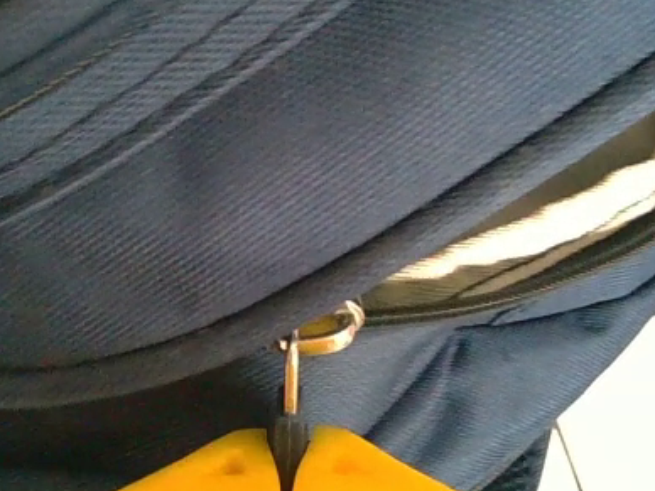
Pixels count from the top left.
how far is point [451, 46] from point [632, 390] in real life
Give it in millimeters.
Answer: 292
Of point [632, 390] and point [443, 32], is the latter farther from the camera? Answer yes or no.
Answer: no
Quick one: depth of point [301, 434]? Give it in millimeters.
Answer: 86
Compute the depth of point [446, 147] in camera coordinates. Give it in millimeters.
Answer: 80
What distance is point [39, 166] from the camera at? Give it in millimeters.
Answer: 69
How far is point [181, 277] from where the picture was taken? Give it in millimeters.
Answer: 78
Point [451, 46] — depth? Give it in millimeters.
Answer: 77
